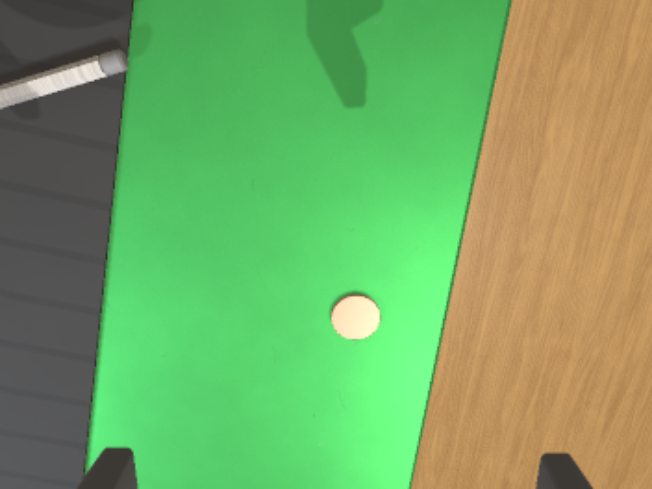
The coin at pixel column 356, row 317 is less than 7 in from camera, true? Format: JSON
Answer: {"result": false}
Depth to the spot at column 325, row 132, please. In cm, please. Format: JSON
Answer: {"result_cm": 22.2}
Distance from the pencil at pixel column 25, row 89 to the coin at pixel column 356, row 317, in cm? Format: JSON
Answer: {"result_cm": 15.7}
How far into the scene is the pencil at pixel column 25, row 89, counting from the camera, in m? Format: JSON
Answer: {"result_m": 0.208}
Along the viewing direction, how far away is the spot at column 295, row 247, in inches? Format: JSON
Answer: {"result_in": 9.4}
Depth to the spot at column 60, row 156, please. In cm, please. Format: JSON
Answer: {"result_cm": 22.3}
